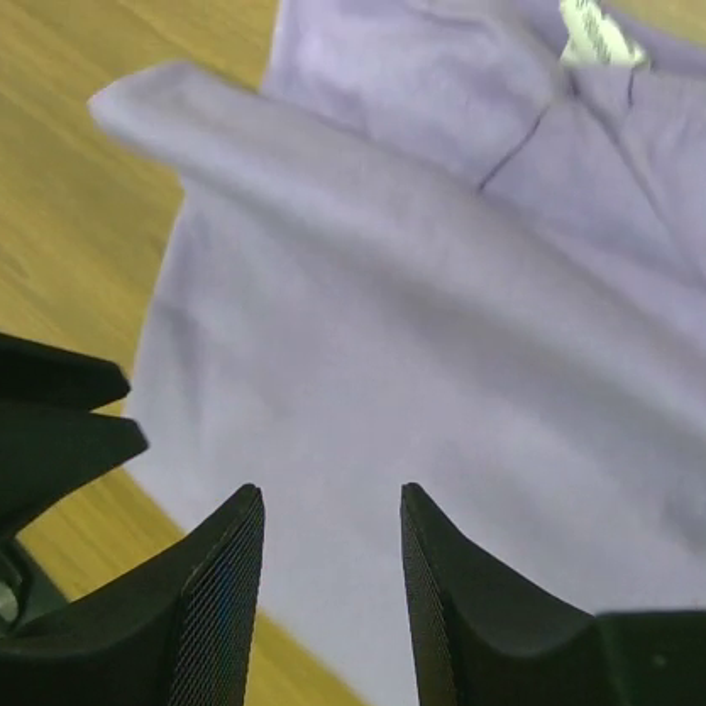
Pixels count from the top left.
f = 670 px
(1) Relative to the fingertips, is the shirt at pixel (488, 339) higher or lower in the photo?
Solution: higher
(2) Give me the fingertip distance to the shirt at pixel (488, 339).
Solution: 96 mm
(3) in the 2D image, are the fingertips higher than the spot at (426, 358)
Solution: no
